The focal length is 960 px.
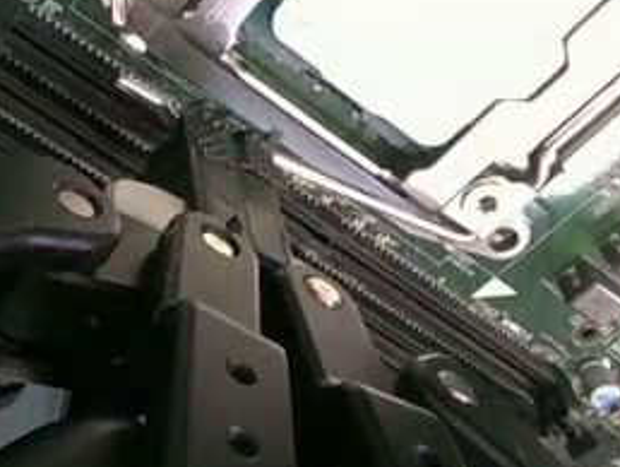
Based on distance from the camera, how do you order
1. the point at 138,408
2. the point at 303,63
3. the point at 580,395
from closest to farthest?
the point at 138,408, the point at 303,63, the point at 580,395

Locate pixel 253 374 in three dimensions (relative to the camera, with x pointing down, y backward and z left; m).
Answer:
(0.014, -0.094, 0.006)

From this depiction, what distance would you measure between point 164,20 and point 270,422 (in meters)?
0.08

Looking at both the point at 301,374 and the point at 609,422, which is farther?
the point at 609,422

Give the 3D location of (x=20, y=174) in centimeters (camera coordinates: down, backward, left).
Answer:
(-0.7, -10.6, 3.3)

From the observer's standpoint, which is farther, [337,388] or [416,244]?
[416,244]

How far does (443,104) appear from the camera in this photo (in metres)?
0.16

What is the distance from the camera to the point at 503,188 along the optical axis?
17.4 cm

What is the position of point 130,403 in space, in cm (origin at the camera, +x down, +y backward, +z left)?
(1.7, -9.3, 1.8)

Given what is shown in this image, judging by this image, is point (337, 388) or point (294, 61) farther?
point (294, 61)

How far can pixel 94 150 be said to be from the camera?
0.16 meters

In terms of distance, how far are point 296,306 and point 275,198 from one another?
29mm

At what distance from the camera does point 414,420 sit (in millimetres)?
102

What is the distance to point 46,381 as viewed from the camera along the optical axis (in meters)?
0.11

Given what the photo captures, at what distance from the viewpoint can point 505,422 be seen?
12.0cm

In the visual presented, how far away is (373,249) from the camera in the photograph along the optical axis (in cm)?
18.4

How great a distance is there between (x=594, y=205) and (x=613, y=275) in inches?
0.62

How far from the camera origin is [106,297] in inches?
4.28

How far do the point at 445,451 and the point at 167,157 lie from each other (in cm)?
7.2

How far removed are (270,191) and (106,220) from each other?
0.04 metres

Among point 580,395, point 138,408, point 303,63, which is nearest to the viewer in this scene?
point 138,408

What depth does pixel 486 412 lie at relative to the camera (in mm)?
120

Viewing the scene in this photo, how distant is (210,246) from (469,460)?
0.128 ft
